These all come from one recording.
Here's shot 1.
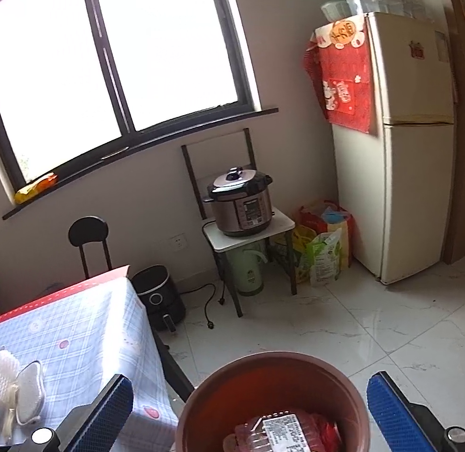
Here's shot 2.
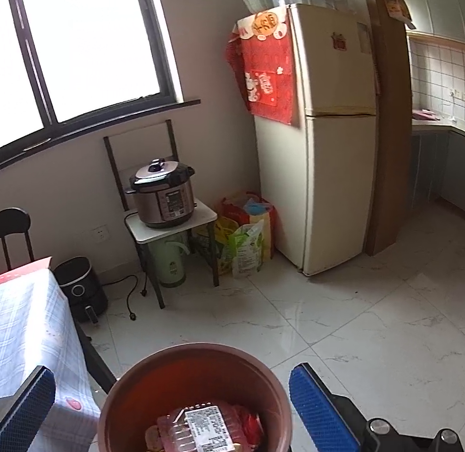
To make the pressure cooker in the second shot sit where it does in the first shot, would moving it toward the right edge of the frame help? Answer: Yes.
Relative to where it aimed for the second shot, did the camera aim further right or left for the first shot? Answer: Left.
